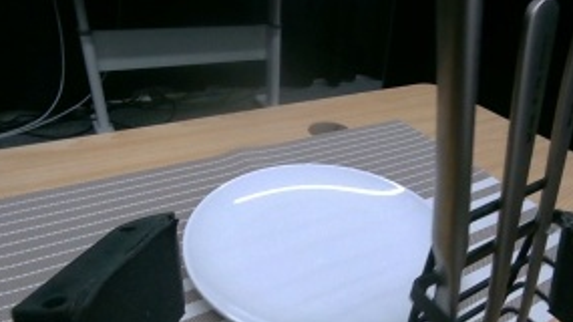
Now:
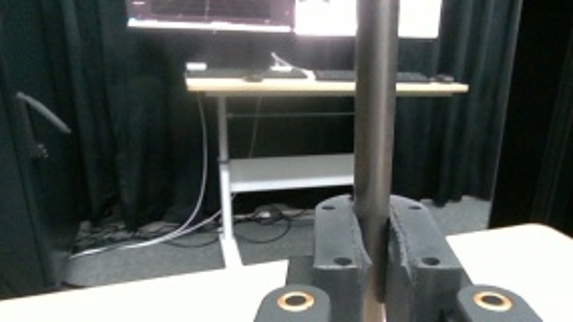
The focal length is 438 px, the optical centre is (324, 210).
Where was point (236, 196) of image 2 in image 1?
[106, 76]
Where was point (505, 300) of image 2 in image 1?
on the gripper
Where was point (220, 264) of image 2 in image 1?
hidden
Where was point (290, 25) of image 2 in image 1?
out of view
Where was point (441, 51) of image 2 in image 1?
out of view
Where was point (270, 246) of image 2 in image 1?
hidden
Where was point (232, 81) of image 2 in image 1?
out of view
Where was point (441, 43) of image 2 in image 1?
out of view
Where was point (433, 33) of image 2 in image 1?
out of view
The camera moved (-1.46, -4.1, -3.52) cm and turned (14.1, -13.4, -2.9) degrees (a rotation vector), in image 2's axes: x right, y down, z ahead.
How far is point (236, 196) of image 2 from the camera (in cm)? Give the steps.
In image 1: (106, 76)
Lens distortion: small
With the camera's turn undone = (106, 76) rotated by (-14.1, 13.4, 2.9) degrees = (232, 187)
Parallax in y = 187 - 196 = -9 px, too small to triangulate
Estimated depth: about 217.3 cm
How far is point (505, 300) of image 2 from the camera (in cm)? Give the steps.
In image 1: it moves with the camera, so can't triangulate
Estimated depth: about 7.2 cm
